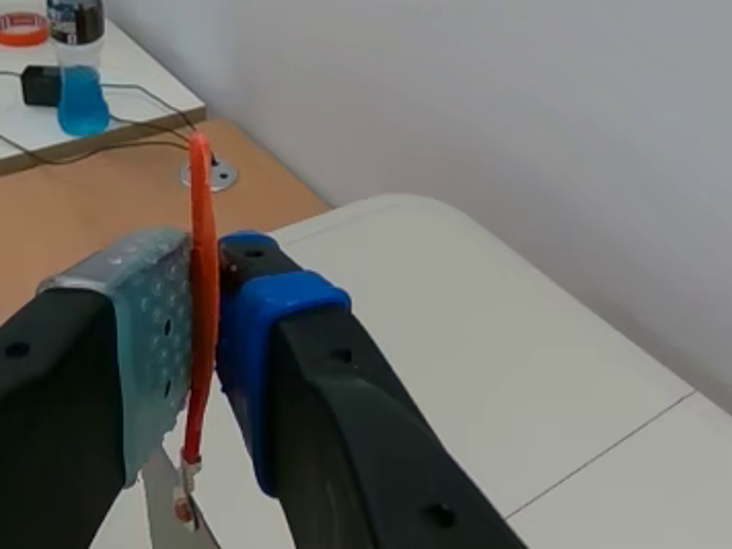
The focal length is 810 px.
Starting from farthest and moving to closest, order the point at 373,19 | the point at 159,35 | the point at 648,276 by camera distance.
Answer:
1. the point at 159,35
2. the point at 373,19
3. the point at 648,276

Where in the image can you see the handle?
(202, 198)

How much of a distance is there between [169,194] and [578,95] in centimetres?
51.6

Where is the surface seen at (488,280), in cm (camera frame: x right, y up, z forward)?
(9.0, -0.4, 61.8)

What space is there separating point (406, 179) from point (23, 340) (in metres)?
0.82

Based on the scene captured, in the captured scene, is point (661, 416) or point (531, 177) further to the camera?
point (531, 177)

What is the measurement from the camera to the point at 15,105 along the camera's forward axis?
106.3 centimetres

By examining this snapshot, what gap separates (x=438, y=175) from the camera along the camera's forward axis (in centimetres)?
85.5

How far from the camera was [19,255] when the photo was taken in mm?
860

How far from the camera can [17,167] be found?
98.4 centimetres

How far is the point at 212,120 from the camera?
1.13m

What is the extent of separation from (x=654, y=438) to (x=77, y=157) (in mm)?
783

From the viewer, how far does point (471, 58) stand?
763 millimetres

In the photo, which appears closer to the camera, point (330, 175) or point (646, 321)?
point (646, 321)

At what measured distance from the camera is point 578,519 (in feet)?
1.56

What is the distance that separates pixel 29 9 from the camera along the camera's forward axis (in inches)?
50.67

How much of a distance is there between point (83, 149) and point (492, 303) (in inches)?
25.85

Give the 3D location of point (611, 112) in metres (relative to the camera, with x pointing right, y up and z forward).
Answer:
(0.199, 0.133, 0.675)
